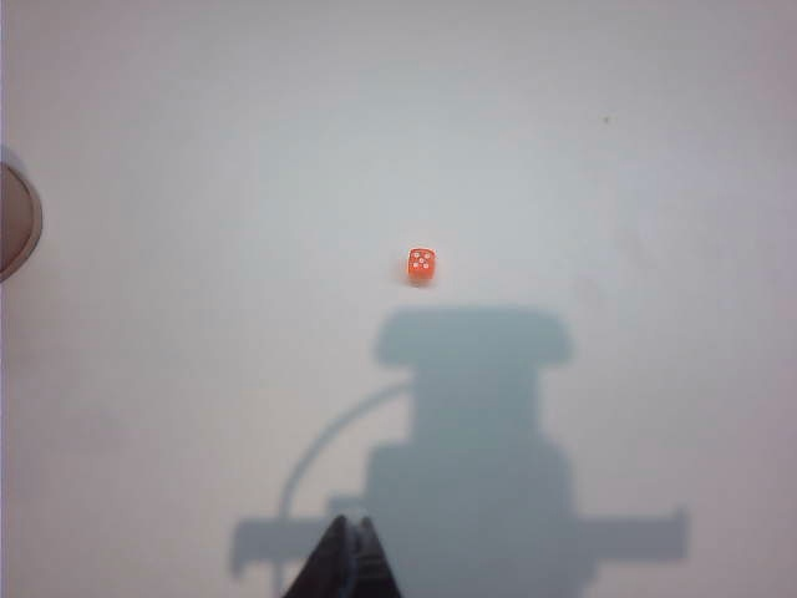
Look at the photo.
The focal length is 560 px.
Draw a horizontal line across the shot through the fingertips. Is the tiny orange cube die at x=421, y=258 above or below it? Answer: Above
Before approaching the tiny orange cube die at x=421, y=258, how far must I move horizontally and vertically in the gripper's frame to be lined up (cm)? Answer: Right 1.3 cm / down 4.2 cm
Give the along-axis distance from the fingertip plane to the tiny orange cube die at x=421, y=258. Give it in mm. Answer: 175 mm
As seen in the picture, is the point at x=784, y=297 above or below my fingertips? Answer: Above
